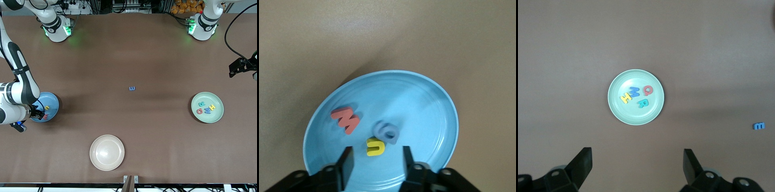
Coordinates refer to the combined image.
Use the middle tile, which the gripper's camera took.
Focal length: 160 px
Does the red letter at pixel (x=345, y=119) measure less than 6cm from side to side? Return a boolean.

true

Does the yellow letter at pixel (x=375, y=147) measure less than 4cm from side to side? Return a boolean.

true

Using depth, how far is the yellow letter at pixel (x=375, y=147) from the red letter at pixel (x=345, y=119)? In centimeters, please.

5.9cm

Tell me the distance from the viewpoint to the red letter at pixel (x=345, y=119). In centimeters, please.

18.4cm

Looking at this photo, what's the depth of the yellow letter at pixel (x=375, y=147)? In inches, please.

8.3in

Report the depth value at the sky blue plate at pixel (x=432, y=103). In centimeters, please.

20.6cm

